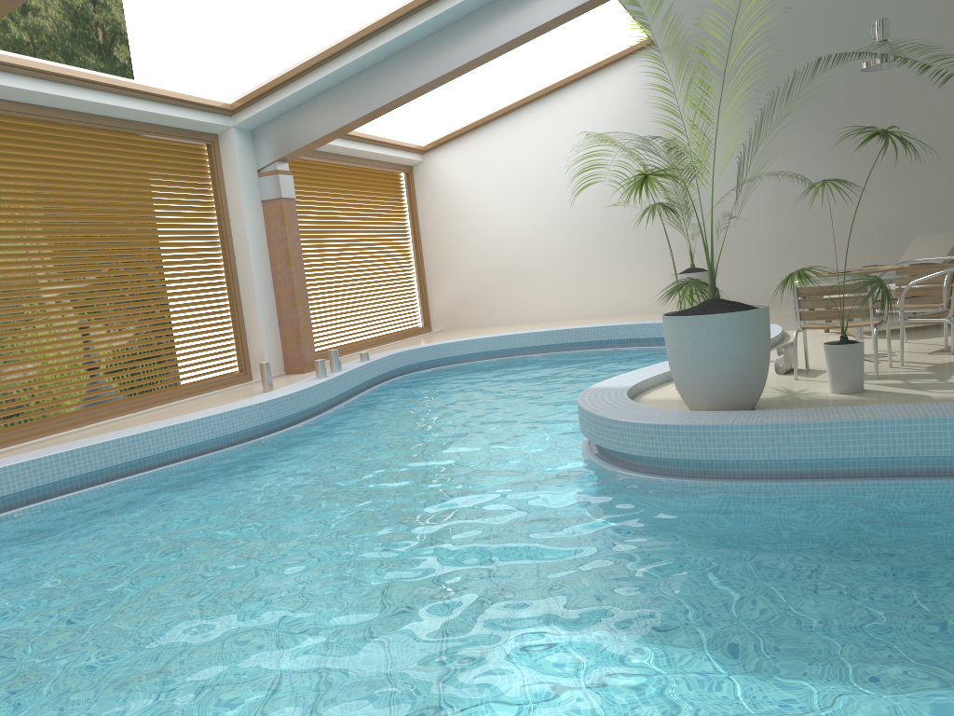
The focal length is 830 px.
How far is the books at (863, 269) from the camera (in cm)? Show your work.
Edges: (847, 269), (883, 269)
Real span ≈ 28.4 cm
Span in the image = 883 - 847 = 36 px
Depth = focal length × real span / span in the image = 830 × 28.4 / 36 = 654.8 cm
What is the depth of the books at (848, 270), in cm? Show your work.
Edges: (828, 272), (864, 270)
Real span ≈ 28.2 cm
Span in the image = √((864 - 828)² + (272 - 270)²) = 36 px
Depth = focal length × real span / span in the image = 830 × 28.2 / 36 = 650.2 cm
